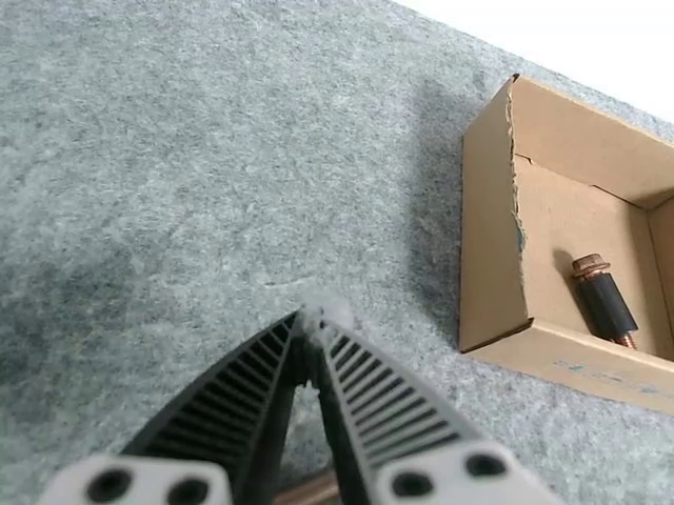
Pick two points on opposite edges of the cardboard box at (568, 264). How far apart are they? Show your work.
True span ~ 15.6 cm
Edge pixels: (566, 384), (572, 100)
Span in pixels = sqrt((572 - 566)**2 + (384 - 100)**2) = 284 px
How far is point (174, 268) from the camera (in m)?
0.198
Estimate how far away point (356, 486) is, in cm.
7.8
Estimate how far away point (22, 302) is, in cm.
17.3
